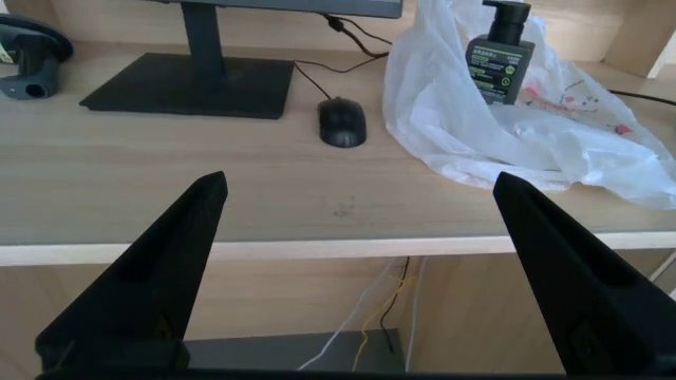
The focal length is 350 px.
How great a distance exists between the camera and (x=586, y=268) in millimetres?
85

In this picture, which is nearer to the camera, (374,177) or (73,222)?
(73,222)

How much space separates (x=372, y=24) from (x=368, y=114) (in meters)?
0.285

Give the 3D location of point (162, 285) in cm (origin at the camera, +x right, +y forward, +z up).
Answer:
(-4.1, 8.1, -2.1)

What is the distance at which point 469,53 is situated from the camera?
0.381 meters

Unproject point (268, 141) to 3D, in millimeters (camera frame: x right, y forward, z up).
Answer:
(-74, 367, 57)

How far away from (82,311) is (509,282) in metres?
0.645

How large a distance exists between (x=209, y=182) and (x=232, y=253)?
14.4cm

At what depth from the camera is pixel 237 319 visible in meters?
1.098

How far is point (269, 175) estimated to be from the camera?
0.317 meters

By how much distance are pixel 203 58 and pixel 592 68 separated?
72.3cm

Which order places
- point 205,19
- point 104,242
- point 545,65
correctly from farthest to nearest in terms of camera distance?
1. point 545,65
2. point 205,19
3. point 104,242

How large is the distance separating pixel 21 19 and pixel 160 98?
0.770ft

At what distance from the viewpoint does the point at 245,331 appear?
115.1 cm

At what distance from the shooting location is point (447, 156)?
0.330 metres

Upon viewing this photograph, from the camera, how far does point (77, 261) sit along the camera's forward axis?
0.242 meters

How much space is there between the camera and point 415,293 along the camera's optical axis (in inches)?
39.93

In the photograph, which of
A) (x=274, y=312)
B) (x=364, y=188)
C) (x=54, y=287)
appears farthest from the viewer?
(x=274, y=312)

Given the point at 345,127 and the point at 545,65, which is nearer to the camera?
the point at 345,127

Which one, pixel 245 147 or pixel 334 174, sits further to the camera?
pixel 245 147

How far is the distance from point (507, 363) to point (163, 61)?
74.5 centimetres

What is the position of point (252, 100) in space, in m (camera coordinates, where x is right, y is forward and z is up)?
(-0.104, 0.422, 0.116)

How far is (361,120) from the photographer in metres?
0.381
